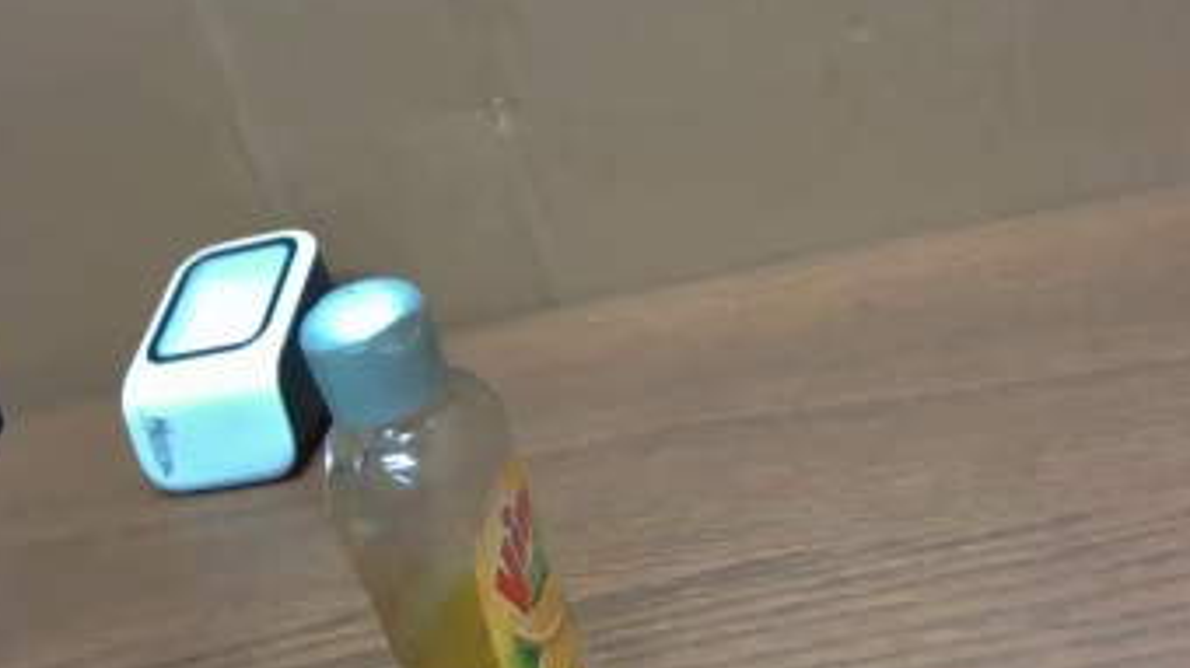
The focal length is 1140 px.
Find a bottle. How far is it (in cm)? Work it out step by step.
Position in the image: (428, 494)
Endpoints: (371, 603), (541, 540)
Span in the image = √((541 - 371)² + (603 - 540)²) = 181 px
Physical span ≈ 4.6 cm
Depth = focal length × physical span / span in the image = 1140 × 4.6 / 181 = 29.0 cm
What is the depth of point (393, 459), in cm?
27.2
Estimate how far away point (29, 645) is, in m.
0.490
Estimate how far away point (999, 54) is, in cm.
56.3
